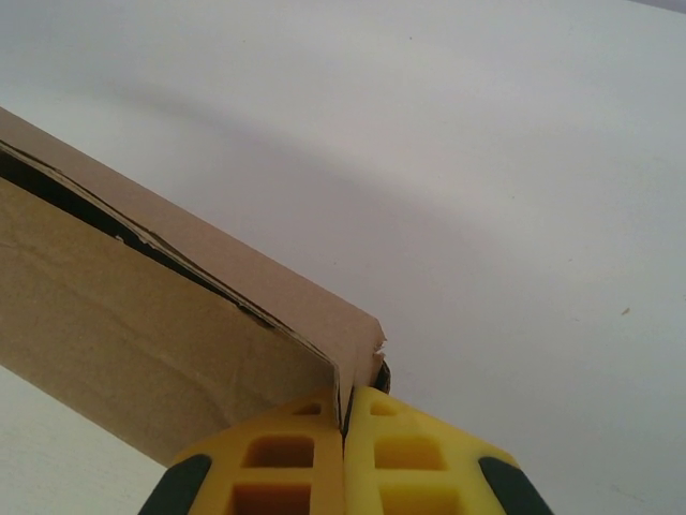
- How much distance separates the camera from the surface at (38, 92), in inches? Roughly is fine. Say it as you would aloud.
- Ten inches
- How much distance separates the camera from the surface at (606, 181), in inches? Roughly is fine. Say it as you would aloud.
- Ten inches
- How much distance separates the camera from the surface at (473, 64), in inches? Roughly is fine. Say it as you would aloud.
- Eleven inches
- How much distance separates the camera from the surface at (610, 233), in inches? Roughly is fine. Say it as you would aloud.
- Nine inches
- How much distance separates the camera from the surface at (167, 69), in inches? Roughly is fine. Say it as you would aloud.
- Eleven inches
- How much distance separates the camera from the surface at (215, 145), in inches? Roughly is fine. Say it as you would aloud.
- Ten inches
